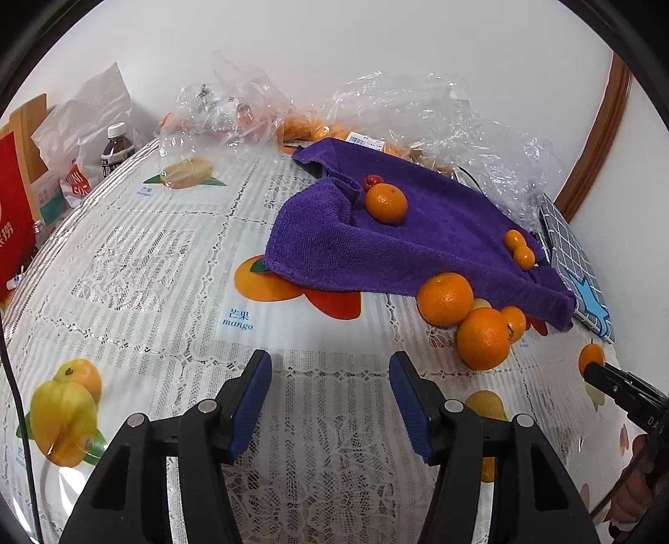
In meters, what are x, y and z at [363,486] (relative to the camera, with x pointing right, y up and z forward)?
(0.015, -0.089, 0.092)

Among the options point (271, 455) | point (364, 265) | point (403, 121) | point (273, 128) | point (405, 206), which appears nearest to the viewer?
point (271, 455)

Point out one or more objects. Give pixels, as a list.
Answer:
- red bag (15,200)
- dark bottle (117,147)

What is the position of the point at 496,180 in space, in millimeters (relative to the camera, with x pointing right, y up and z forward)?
(291, 192, 352)

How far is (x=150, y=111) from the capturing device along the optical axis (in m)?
0.335

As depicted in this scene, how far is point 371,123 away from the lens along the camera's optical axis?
1.174 ft

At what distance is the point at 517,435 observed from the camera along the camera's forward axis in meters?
0.052

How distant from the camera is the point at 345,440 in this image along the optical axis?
10.8cm

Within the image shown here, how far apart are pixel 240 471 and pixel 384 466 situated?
67mm

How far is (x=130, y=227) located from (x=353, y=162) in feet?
0.849

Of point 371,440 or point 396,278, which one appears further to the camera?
point 396,278

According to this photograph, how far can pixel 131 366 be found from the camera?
0.322 ft

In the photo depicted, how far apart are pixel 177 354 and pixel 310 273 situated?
0.092 metres

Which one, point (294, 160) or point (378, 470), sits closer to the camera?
point (378, 470)

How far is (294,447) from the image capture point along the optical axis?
100mm

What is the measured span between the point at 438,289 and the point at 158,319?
0.172 metres

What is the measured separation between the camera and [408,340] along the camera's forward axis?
0.160 meters

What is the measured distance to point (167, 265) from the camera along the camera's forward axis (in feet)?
0.472
